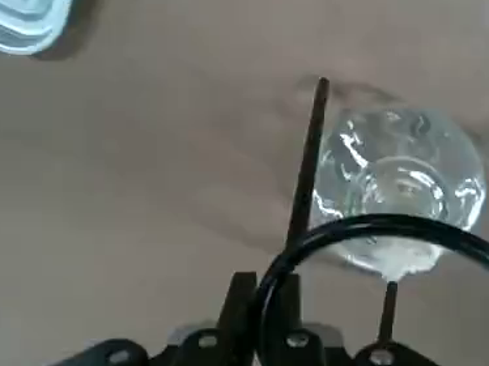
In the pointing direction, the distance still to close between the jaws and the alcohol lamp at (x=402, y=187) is 5 cm.
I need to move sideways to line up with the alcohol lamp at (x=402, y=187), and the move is 5 cm to the right.
